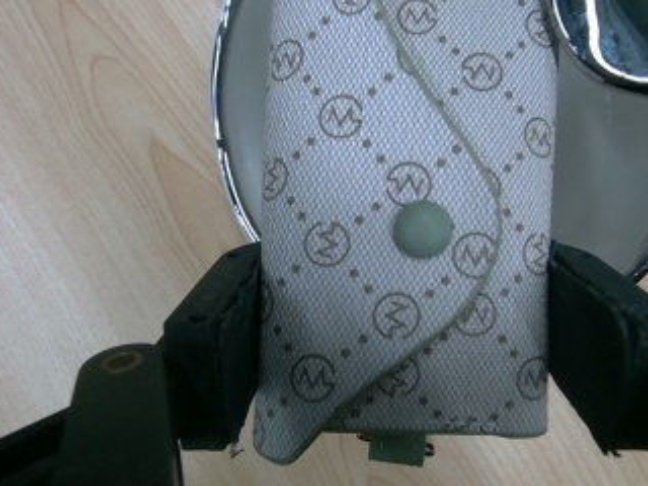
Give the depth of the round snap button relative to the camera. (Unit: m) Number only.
0.081
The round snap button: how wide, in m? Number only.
0.010
